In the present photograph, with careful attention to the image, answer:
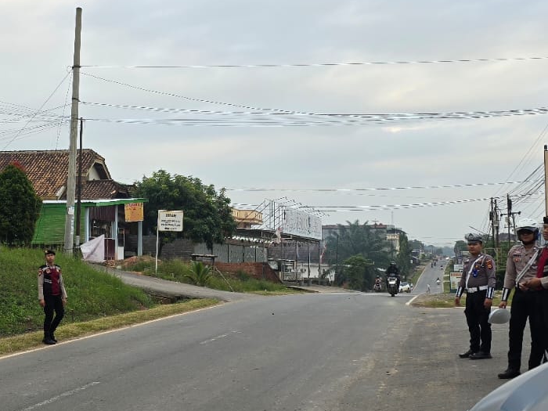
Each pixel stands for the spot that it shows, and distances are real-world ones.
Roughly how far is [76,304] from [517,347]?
43.7 feet

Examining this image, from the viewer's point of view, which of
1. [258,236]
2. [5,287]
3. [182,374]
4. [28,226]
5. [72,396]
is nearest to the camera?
[72,396]

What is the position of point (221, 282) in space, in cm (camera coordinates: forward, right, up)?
(4178, -263, -378)

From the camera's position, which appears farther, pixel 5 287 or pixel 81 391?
pixel 5 287

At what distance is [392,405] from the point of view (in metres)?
8.74

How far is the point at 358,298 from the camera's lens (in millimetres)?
30756

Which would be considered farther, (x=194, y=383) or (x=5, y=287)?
(x=5, y=287)

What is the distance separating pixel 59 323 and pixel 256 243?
1842 inches

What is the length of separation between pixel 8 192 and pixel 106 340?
45.3ft

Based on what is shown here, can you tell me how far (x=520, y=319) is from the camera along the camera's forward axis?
32.2 feet

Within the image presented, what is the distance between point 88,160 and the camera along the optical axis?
4812cm

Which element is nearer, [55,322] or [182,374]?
[182,374]

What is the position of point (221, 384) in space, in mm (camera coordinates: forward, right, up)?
(9924, -614, -2099)

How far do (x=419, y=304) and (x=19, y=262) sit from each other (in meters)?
12.4

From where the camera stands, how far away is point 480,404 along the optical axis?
11.4 feet

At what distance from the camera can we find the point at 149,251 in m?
51.3

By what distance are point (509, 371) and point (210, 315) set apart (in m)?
11.5

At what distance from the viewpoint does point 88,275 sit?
24962mm

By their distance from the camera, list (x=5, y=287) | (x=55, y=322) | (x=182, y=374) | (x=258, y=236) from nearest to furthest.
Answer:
(x=182, y=374)
(x=55, y=322)
(x=5, y=287)
(x=258, y=236)

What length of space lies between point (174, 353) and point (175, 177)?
40.2 m

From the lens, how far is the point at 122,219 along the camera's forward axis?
1911 inches

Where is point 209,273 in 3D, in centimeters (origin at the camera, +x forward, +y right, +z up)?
(4209, -323, -339)

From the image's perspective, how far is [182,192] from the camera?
52126mm
